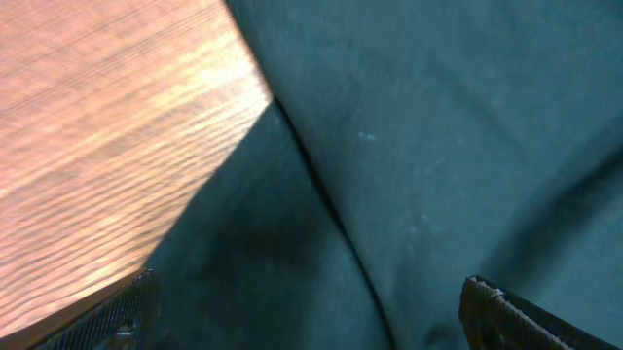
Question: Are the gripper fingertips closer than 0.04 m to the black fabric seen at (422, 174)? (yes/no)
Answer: No

